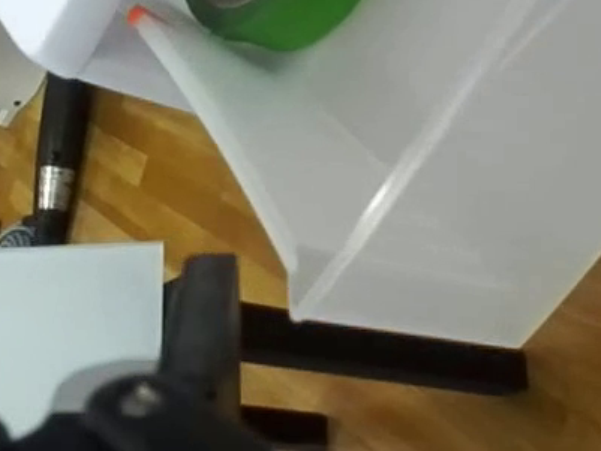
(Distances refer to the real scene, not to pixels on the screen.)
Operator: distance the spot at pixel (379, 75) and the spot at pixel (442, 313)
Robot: about 4.2 inches
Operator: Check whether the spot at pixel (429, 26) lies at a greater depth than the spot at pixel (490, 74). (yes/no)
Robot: yes
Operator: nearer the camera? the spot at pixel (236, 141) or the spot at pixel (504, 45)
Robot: the spot at pixel (504, 45)
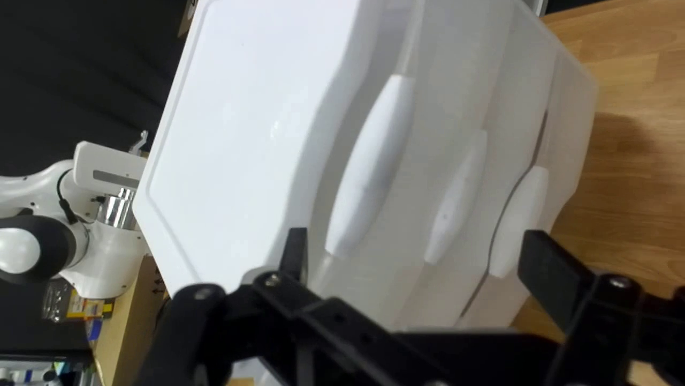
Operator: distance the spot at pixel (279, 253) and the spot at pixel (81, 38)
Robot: about 77.4 inches
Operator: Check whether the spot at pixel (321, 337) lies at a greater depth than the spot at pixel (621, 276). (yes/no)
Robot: no
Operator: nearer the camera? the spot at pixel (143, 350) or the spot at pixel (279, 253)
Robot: the spot at pixel (279, 253)
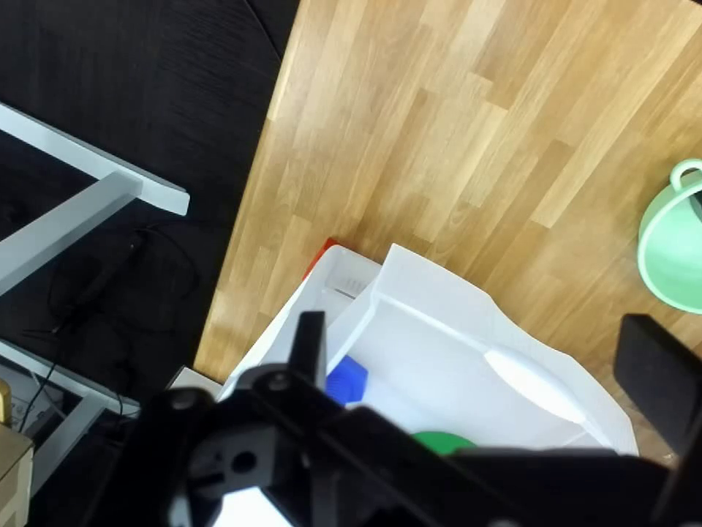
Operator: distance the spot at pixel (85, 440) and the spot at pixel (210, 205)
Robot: about 53.7 inches
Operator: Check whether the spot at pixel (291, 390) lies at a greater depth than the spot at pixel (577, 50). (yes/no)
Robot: no
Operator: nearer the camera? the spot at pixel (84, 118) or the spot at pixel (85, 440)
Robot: the spot at pixel (84, 118)
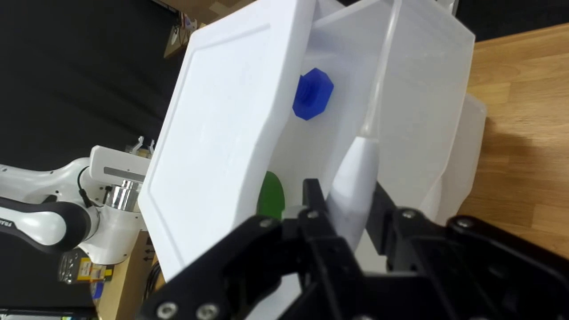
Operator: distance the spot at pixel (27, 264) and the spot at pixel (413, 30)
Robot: about 83.7 inches
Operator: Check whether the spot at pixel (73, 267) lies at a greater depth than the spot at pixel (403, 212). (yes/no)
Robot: yes
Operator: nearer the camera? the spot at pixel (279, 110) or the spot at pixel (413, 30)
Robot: the spot at pixel (413, 30)
